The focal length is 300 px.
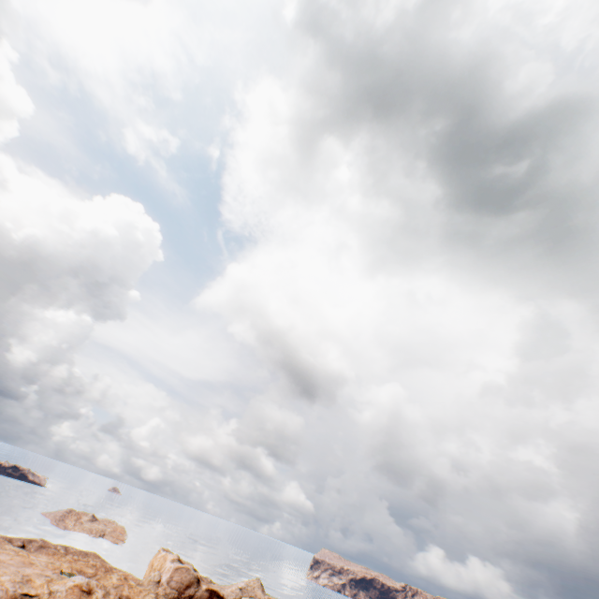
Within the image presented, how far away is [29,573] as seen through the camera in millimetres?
32812

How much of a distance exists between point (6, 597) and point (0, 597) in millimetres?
546

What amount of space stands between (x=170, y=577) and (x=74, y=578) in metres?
29.1

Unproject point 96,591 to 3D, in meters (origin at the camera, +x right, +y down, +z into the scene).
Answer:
(-22.39, 32.32, 33.09)

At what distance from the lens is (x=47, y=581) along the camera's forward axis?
3234 centimetres

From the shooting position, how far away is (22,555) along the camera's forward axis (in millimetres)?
37312

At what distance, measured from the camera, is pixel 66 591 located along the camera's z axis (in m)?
31.2

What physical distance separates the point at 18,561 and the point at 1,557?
5.84ft

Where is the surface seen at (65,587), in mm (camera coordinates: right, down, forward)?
(-24867, 30525, 31766)

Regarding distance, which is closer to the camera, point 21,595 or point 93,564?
point 21,595

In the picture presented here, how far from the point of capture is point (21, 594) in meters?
28.6

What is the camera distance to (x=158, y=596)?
38.5 metres

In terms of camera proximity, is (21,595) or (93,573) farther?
(93,573)

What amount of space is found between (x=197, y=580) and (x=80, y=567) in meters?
20.1

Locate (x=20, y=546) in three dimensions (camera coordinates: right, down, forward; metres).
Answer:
(-42.30, 37.34, 45.34)

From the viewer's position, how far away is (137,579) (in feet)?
182

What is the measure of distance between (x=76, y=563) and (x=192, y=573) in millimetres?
19588

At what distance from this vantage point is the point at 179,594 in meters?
52.8

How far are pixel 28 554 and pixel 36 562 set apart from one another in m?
3.36

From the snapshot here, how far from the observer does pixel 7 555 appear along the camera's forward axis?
114 feet
